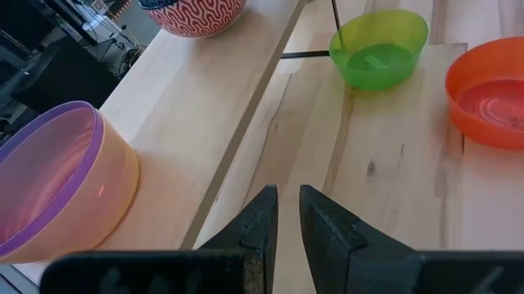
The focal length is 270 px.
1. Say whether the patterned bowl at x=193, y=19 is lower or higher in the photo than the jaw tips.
higher
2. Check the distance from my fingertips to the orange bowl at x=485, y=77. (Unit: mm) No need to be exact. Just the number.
314
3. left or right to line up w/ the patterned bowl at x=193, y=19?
left
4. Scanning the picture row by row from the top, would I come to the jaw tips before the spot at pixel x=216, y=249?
yes
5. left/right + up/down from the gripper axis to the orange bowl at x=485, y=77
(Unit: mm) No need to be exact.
right by 234 and up by 32
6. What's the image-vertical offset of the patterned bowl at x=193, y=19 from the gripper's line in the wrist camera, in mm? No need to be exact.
up by 86
